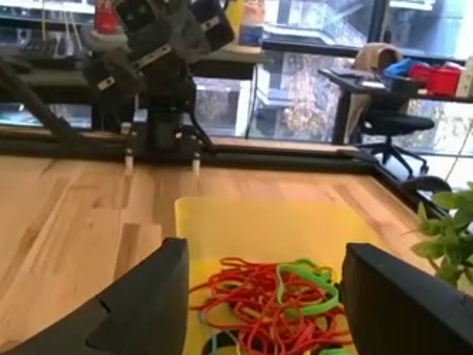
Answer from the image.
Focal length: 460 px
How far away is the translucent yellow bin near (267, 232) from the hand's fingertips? Approximately 38 cm
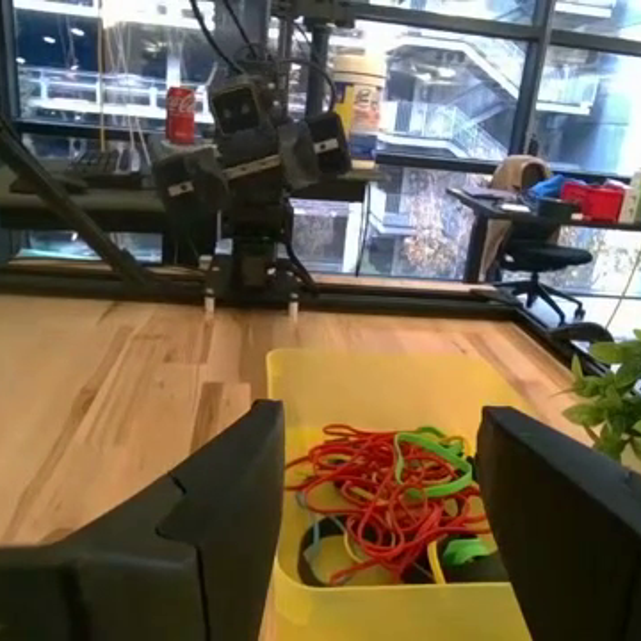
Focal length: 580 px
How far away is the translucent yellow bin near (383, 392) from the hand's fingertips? Approximately 38 cm
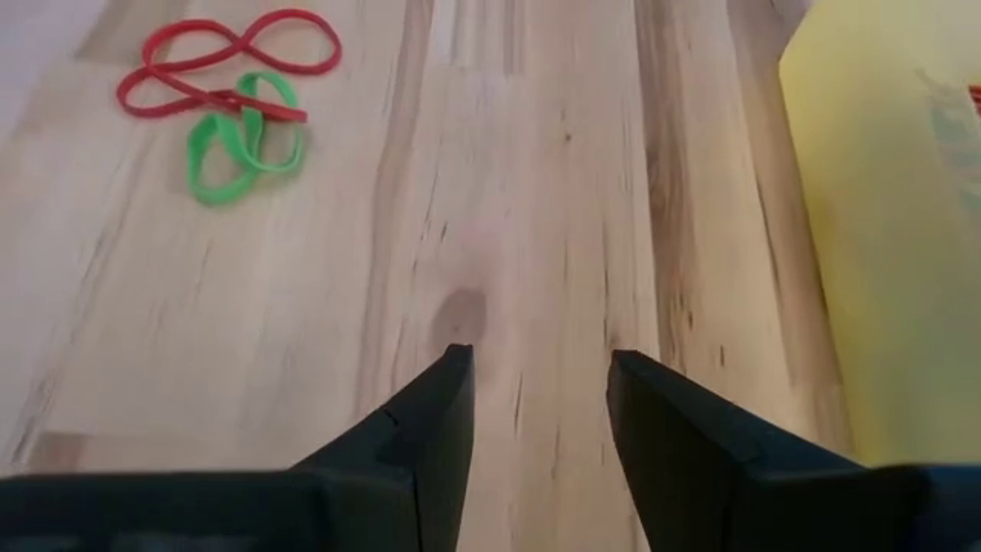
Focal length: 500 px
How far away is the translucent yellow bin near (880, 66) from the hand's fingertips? Approximately 14 cm
